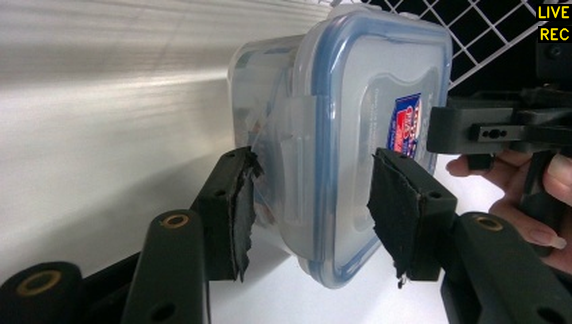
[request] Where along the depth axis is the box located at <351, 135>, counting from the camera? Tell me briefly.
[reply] Looks like 3.6 in.
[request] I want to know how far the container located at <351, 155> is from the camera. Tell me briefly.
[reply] Roughly 3.7 in from the viewpoint.
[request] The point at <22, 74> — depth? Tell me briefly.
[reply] Looks like 4.1 in.
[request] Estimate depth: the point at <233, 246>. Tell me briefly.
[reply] Maybe 3.1 in.
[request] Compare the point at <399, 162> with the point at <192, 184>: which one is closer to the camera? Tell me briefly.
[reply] It looks like the point at <399, 162> is nearer.
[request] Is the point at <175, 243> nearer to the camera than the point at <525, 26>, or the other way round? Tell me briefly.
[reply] The closer one is the point at <175, 243>.
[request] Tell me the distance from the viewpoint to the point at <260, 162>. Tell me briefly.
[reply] Roughly 4.1 in.
